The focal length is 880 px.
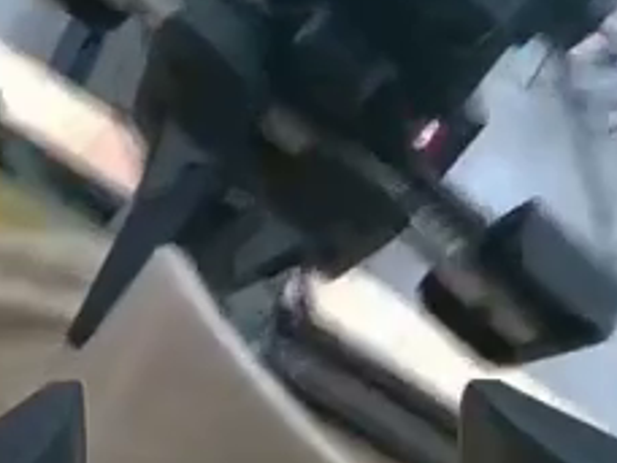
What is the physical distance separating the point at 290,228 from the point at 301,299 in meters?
0.41

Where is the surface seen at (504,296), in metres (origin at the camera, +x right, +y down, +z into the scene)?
(0.049, 0.017, 0.237)

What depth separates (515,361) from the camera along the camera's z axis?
253 millimetres

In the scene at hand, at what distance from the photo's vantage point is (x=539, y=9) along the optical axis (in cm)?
20.4

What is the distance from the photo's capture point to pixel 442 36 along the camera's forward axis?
21.7 cm

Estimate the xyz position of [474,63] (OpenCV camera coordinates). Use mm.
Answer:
(39, -40, 224)

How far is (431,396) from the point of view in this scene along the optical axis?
0.64 meters

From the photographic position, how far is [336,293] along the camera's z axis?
0.69 metres

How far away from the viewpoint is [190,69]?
0.720 feet

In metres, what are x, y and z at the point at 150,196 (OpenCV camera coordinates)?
(-0.040, -0.009, 0.220)

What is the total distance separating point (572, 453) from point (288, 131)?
154 mm

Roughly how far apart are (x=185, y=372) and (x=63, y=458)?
0.122ft

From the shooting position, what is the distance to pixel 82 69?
1834mm

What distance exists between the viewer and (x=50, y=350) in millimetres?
362

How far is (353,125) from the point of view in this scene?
23.1cm

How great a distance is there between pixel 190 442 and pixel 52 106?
588mm

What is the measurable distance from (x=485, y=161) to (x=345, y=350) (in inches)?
124.59
